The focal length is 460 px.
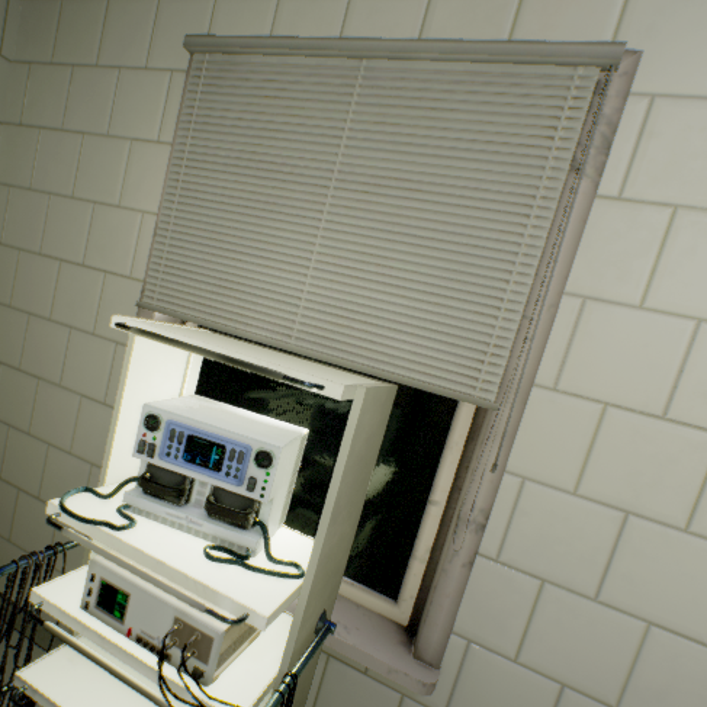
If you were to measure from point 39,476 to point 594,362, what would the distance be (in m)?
2.10

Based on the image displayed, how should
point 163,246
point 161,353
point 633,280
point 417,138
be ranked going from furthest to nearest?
point 163,246 → point 417,138 → point 633,280 → point 161,353

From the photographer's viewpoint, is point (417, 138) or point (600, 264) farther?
point (417, 138)

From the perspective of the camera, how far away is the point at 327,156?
4.82 ft

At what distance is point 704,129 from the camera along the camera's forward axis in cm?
122

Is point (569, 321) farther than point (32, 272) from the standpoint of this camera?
No

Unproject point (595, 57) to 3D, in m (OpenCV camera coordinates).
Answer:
(0.57, -0.70, 1.24)

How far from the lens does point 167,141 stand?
1.71 m

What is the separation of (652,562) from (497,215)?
97 centimetres

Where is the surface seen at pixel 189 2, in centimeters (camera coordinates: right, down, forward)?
(-58, -122, 171)

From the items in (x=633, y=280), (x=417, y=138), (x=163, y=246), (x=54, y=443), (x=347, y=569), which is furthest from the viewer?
(x=54, y=443)

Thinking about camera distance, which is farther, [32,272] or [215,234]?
[32,272]

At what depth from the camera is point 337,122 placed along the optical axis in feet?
4.81

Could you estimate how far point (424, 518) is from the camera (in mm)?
1459

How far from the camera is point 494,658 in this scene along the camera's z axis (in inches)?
50.1

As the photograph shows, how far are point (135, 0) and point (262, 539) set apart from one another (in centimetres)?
198

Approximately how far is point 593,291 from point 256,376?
3.57 ft

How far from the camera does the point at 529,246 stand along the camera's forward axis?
1283mm

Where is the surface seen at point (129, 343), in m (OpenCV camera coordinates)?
(-0.53, -0.02, 1.07)

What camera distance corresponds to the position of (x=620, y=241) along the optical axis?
1259 mm

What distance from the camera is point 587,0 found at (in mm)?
1322

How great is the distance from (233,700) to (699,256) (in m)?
1.43

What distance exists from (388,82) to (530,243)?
2.06 feet
